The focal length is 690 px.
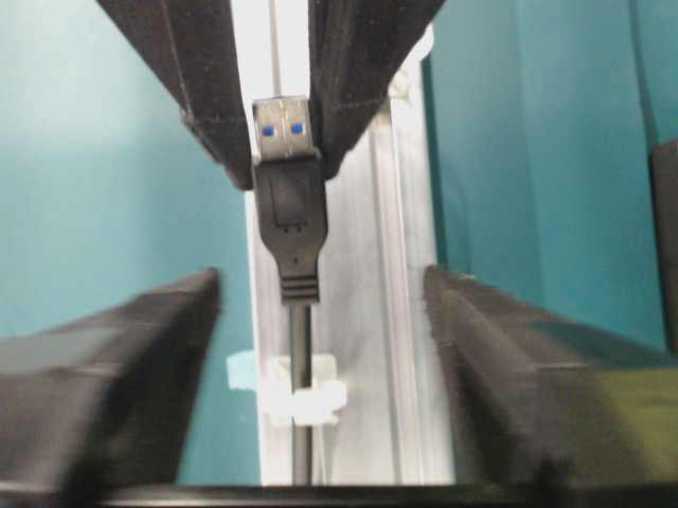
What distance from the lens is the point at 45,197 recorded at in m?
0.245

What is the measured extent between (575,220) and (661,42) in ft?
0.256

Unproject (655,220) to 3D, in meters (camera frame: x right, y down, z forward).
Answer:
(0.119, -0.016, 0.256)

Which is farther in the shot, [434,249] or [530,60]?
[530,60]

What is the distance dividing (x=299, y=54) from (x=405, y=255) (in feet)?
0.262

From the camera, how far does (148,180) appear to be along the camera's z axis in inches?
9.77

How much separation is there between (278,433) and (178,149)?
0.107 metres

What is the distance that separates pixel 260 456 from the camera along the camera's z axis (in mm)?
242

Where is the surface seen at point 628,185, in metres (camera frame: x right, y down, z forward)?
(0.109, -0.029, 0.256)

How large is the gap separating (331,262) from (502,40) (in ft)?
0.362

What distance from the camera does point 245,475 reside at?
0.241 meters

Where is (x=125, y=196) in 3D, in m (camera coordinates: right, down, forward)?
(-0.075, -0.024, 0.247)

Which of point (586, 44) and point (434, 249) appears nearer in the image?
point (434, 249)

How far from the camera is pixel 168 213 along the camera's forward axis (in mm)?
247

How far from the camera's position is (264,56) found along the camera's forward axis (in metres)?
0.239

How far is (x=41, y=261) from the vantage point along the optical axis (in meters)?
0.243

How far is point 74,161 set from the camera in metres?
0.247

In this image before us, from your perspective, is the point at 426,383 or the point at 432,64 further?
the point at 432,64

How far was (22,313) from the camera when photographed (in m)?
0.242

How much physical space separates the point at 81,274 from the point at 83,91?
0.067 m

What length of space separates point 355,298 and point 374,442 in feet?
0.151
